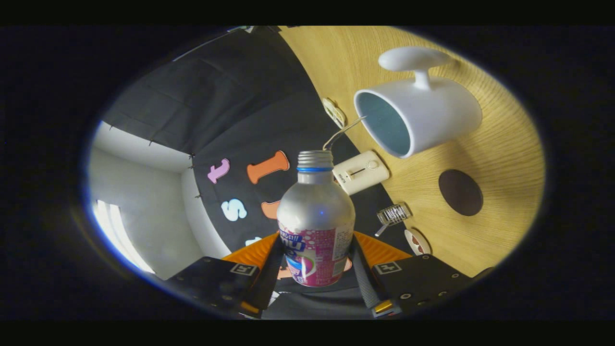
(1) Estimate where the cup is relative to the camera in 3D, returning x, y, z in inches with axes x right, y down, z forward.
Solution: (2.7, -1.9, 2.8)
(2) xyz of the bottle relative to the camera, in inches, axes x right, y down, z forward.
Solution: (0.2, 1.1, 3.9)
